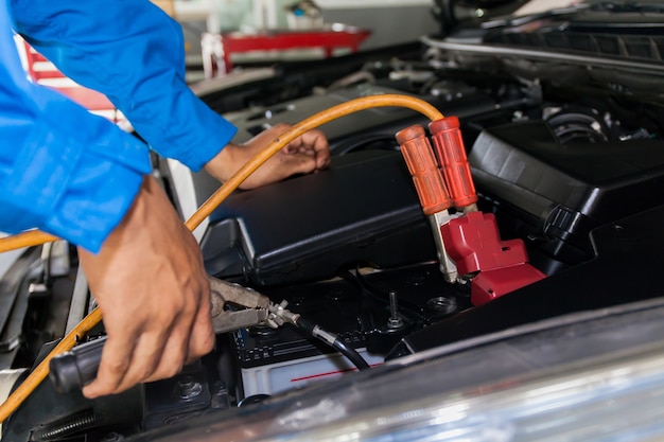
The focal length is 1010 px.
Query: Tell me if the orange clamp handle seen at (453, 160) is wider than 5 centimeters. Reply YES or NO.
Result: NO.
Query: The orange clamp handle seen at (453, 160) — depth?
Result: 911 millimeters.
